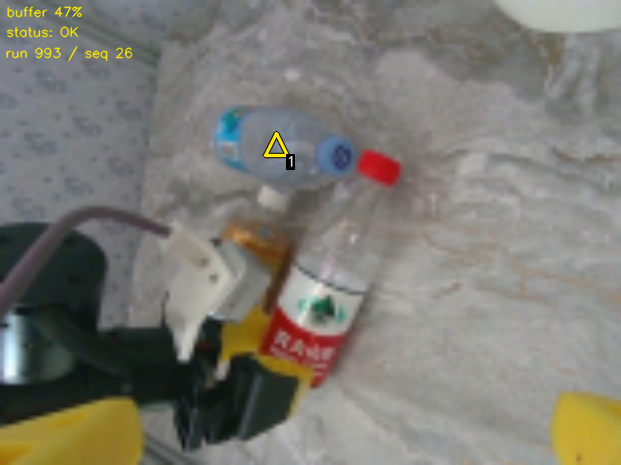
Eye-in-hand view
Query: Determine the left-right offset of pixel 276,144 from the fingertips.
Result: Left: 5.9 centimeters
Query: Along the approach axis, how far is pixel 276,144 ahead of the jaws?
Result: About 32.0 centimeters
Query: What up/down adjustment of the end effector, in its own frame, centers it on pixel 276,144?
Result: Up: 0.2 centimeters
